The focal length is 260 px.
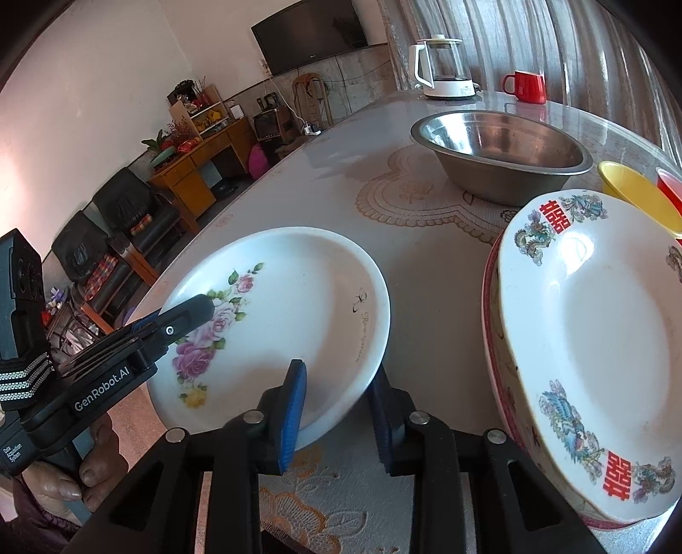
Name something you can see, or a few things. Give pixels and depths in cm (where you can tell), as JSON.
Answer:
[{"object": "steel bowl", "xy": [503, 149], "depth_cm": 19.9}, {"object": "yellow bowl", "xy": [639, 191]}]

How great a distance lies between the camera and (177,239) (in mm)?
2317

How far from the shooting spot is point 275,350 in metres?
0.150

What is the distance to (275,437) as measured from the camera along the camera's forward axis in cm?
7.1

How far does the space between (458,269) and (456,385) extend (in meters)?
0.077

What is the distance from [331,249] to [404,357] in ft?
0.257

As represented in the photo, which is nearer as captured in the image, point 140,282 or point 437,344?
point 437,344

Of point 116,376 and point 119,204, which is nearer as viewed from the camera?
point 116,376

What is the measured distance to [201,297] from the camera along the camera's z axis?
15.5 centimetres

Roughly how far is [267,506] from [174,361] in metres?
0.106

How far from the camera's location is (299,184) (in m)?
0.306

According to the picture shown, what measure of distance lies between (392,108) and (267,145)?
225.0 centimetres

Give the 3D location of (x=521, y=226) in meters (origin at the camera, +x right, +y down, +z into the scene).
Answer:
(0.100, -0.039, 0.111)

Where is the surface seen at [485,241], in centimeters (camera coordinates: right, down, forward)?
(10.8, -4.0, 16.2)

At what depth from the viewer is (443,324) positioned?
136 mm

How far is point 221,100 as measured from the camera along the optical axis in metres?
2.172

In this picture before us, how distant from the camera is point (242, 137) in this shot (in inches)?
91.60

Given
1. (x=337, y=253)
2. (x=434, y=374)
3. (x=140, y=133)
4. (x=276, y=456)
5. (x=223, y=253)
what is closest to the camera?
(x=276, y=456)
